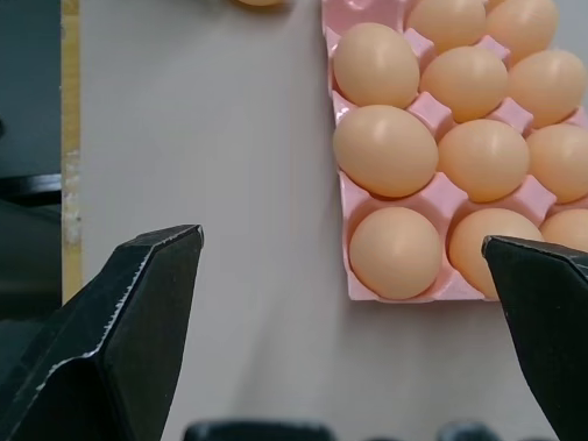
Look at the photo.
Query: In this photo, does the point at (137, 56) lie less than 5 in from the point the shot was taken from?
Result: no
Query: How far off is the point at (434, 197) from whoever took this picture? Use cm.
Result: about 20.4 cm
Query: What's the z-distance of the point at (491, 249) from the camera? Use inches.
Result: about 3.8 in
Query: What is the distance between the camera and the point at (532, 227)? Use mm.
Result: about 193 mm
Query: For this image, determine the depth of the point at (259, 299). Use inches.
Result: about 8.2 in
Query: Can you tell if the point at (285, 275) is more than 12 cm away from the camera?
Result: yes
